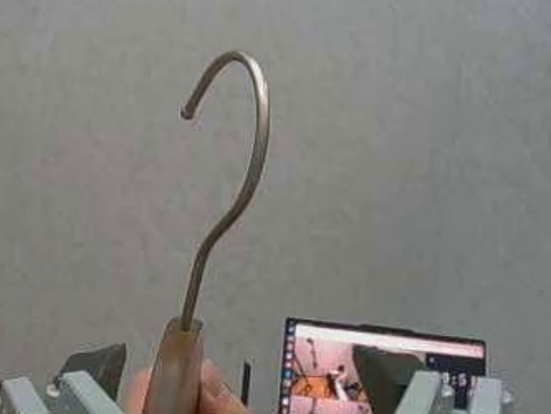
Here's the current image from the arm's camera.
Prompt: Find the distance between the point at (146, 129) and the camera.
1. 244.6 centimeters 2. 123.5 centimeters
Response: 2

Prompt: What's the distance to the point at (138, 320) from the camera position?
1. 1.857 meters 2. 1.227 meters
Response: 2

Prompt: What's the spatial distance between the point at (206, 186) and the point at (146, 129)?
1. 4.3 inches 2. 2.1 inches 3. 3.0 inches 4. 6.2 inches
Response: 4

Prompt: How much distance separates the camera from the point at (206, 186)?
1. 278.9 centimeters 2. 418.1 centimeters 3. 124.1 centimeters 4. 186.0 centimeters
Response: 3

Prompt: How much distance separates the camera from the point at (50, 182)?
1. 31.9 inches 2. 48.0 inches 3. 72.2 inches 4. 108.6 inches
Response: 2

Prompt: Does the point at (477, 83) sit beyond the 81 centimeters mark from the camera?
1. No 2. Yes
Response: 2

